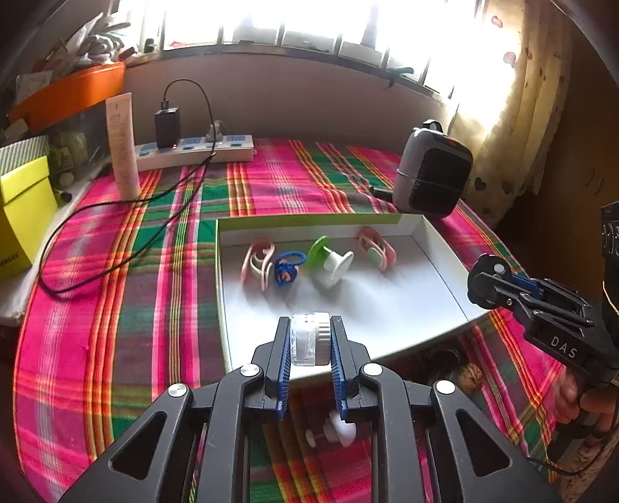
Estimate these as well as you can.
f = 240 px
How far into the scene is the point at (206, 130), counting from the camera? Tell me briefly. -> The point at (206, 130) is at a depth of 46.0cm.
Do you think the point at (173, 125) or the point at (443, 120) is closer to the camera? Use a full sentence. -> Between the point at (443, 120) and the point at (173, 125), the nearer to the camera turns out to be the point at (173, 125).
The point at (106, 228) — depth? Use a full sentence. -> Seen from the camera, the point at (106, 228) lies at a depth of 20.9cm.
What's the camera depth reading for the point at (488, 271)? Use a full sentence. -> From where the picture was taken, the point at (488, 271) is about 15.7cm away.
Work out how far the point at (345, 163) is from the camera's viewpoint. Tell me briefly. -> The point at (345, 163) appears at a camera distance of 43.5cm.
